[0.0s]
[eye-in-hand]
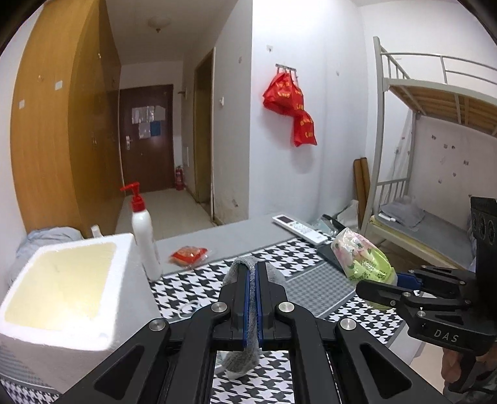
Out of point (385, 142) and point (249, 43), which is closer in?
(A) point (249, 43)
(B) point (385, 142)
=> A
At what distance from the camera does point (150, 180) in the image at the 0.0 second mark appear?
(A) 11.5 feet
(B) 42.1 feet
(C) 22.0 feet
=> A
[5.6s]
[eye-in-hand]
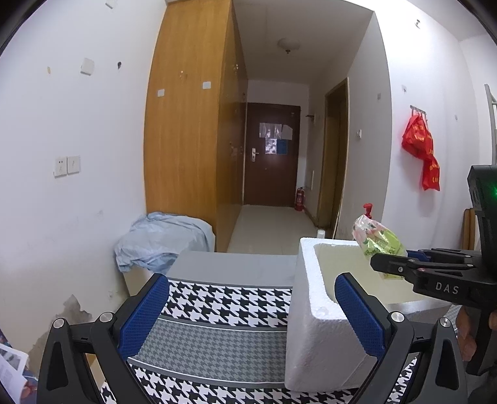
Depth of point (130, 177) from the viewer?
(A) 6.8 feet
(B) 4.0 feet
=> B
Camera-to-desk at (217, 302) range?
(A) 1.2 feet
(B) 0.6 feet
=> A
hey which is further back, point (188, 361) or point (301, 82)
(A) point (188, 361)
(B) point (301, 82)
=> B
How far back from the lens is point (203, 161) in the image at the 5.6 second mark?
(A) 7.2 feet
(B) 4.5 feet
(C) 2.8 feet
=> B
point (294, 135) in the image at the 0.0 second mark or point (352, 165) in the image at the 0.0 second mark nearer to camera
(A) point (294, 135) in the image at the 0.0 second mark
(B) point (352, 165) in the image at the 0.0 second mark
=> A
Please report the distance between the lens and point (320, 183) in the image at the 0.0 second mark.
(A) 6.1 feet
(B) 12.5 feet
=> A
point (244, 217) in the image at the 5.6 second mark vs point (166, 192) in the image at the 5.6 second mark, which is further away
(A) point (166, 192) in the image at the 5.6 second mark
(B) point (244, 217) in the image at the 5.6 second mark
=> B
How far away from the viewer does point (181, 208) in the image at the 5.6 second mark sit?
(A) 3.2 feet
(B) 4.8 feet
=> B
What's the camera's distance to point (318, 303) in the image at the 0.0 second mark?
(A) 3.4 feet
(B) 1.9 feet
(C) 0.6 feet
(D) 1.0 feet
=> D
